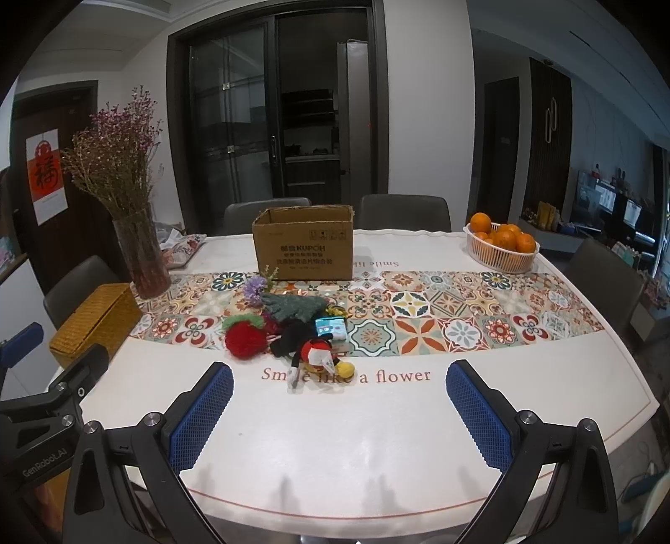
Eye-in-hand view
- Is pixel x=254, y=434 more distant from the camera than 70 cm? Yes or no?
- no
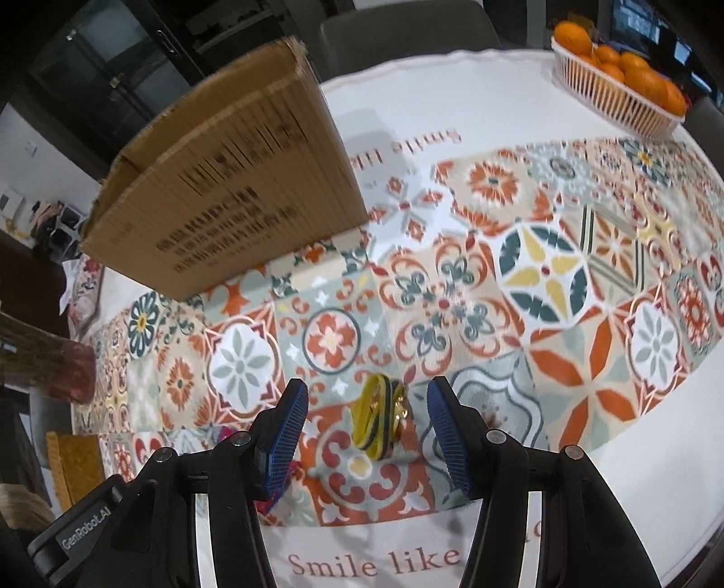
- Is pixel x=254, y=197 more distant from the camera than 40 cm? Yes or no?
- no
